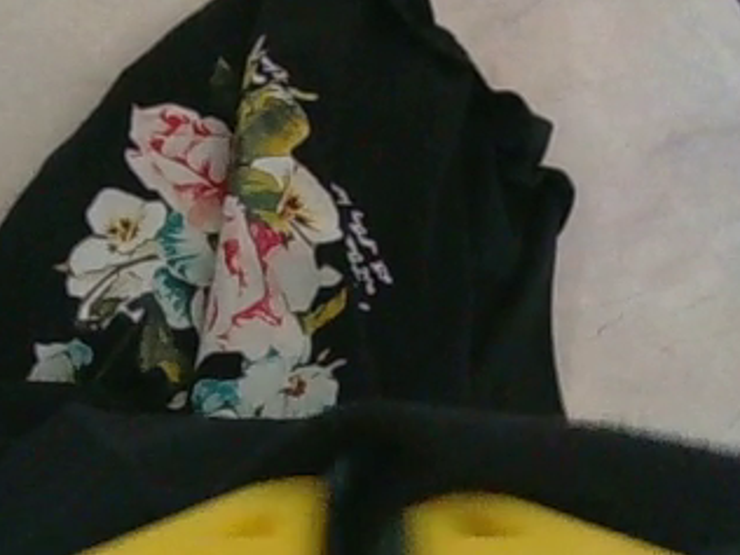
point (282, 396) → the t-shirt near (410, 144) length = 139 mm
the t-shirt near (410, 144) depth estimate = 397 mm
closest between point (727, 144) and point (418, 263) = point (418, 263)
extra camera distance point (572, 254) compared to point (19, 97) = 153 mm
range to point (420, 282) = 383 mm
true distance point (572, 254) to point (420, 282) = 131 mm
camera depth of point (359, 204) = 374 mm
